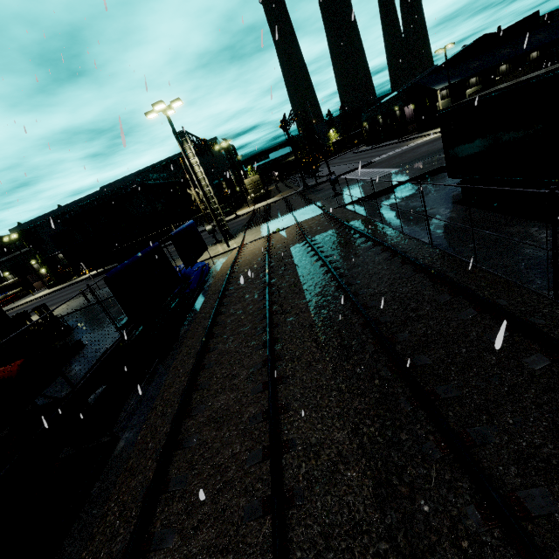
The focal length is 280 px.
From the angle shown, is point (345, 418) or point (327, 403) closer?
point (345, 418)

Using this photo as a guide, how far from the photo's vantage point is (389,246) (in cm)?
946

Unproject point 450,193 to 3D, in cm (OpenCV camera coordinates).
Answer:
(883, -445, 1445)

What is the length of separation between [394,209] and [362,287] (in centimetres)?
924

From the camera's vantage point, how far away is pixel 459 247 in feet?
27.5

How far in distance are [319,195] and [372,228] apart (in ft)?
61.5

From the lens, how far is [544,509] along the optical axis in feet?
9.06

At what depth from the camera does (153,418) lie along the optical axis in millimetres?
6441

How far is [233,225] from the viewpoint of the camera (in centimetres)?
3406

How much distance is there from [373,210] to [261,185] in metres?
32.0

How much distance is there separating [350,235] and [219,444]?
33.3ft

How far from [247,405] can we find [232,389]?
72 cm

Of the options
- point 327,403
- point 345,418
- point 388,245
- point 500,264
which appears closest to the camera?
point 345,418

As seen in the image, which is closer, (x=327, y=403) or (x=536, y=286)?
(x=327, y=403)

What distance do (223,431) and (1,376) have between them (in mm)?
4088

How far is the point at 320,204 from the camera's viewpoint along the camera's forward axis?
75.6 feet

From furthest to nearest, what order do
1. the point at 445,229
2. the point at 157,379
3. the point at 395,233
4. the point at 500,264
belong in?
1. the point at 395,233
2. the point at 445,229
3. the point at 157,379
4. the point at 500,264

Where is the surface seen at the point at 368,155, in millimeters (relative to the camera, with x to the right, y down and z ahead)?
(16484, -22980, 51969)

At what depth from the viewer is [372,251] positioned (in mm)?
10180

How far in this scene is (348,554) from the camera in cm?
306

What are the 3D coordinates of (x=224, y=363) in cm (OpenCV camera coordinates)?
(-141, 218, 723)

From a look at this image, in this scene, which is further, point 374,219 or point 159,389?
point 374,219

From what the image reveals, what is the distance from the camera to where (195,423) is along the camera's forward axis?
5.68 m
